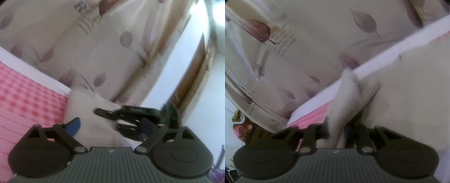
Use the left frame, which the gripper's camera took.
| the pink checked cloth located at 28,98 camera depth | 0.18 metres |
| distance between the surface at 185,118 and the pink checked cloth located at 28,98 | 1.61 metres |
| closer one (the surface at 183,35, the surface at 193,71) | The surface at 183,35 |
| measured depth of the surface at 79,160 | 0.05 metres |
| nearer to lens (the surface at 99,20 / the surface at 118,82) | The surface at 99,20 |
